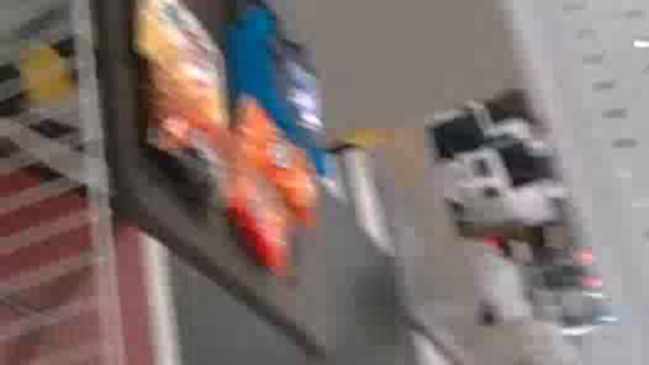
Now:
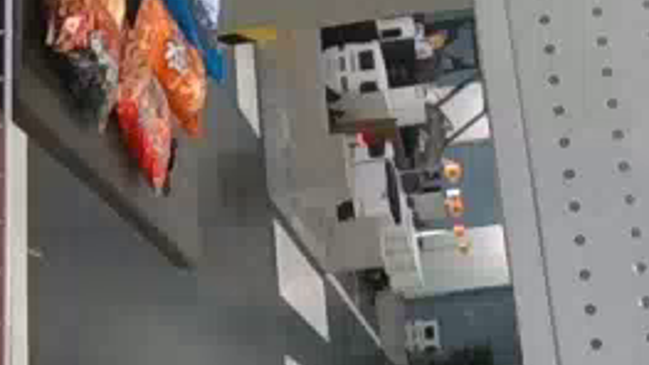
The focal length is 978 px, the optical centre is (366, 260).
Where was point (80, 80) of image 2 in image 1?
[189, 178]
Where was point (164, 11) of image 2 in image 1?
[261, 113]
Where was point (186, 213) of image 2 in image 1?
[314, 304]
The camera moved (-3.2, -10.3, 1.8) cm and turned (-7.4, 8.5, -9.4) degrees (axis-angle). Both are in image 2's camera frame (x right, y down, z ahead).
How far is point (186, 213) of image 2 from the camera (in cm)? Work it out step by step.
Match in image 1: (314, 304)
Lens distortion: small
Without the rotation = (314, 304) rotated by (7.4, -8.5, 9.4) degrees = (170, 156)
Disparity in y = 156 - 213 = -57 px
Pixels from centre = 156 - 260 = -104 px
Depth = (focal length * move down - pixels from centre * move ahead) / disparity = (978 * (-10.3) - (-104) * 1.8) / (-57) = (-10073.4 - (-187.2)) / (-57) = -9886.2 / (-57) = 173.4 cm
